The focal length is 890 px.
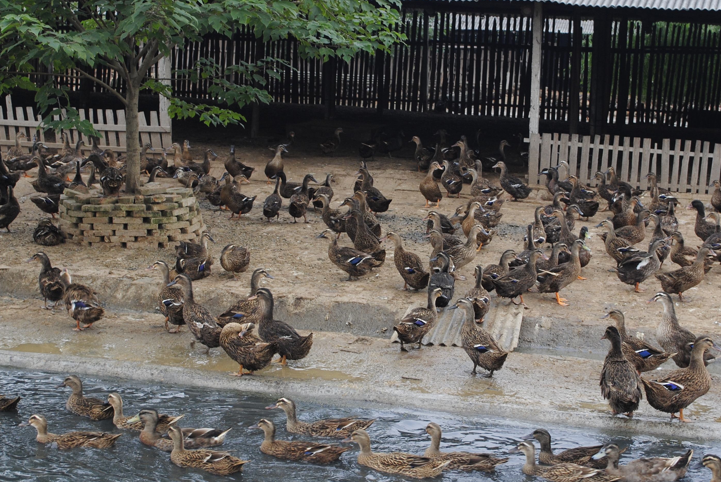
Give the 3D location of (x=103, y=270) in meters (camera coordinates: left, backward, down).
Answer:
(3.51, -12.29, 0.41)

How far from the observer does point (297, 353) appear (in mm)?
9566

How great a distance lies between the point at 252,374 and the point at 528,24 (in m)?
17.4

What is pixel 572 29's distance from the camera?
2631 cm

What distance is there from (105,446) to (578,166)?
1321 centimetres

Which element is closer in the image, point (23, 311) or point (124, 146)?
point (23, 311)

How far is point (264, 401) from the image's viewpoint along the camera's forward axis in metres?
9.01

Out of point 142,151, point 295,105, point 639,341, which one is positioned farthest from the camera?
point 295,105

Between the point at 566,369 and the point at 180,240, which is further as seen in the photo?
the point at 180,240

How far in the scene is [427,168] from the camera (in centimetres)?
1965

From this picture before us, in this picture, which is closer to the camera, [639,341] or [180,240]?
[639,341]

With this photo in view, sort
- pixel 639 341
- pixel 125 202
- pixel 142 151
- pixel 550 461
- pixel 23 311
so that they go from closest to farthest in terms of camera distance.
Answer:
pixel 550 461 → pixel 639 341 → pixel 23 311 → pixel 125 202 → pixel 142 151

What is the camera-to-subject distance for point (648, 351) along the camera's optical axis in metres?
9.17

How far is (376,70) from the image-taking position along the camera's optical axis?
976 inches

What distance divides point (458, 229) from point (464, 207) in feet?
1.44

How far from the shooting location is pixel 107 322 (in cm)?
1100

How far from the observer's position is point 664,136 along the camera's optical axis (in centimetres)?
2160

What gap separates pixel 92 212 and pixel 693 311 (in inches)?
342

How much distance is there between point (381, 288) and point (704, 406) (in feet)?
15.0

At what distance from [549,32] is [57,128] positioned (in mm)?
16640

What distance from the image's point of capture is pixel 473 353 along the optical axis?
30.2 ft

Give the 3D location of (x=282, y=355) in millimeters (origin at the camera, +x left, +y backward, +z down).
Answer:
(842, -9676, 1238)

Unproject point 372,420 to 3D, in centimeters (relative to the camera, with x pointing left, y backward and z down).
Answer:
(-12, -840, 170)
